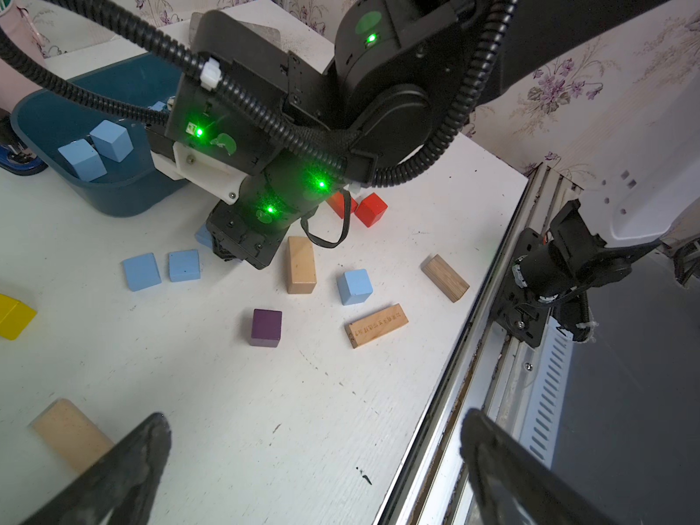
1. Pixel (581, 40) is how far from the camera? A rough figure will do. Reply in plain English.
The range from the camera to pixel (581, 40) is 0.14m.
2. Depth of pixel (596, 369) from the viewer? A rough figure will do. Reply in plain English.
Seen from the camera, pixel (596, 369) lies at a depth of 0.45m.
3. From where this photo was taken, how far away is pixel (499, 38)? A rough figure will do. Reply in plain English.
From where the picture was taken, pixel (499, 38) is about 0.12m away.
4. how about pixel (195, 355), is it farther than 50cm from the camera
nope
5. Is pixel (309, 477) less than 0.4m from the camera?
yep
